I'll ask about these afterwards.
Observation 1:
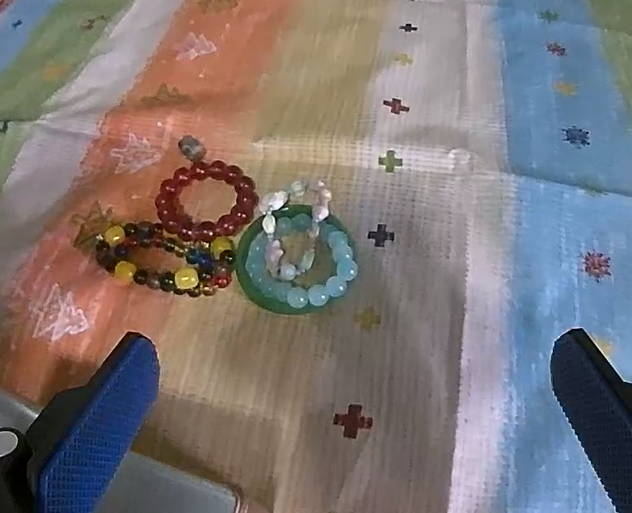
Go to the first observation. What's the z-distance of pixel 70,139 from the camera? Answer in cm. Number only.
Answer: 36.1
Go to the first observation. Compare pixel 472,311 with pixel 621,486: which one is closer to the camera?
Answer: pixel 621,486
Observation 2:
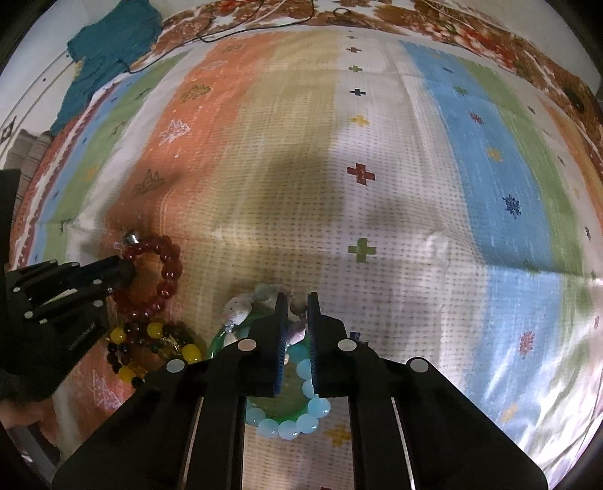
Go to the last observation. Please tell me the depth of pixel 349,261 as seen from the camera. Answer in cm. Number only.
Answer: 13.3
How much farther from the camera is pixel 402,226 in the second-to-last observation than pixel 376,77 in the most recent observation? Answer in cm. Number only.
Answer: 10.5
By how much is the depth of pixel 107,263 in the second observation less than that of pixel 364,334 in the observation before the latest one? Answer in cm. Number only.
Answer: 14.4
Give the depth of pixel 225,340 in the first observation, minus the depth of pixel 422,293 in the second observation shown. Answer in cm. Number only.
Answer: 15.9
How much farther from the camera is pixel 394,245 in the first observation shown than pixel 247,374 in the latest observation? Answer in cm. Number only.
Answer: 23.1
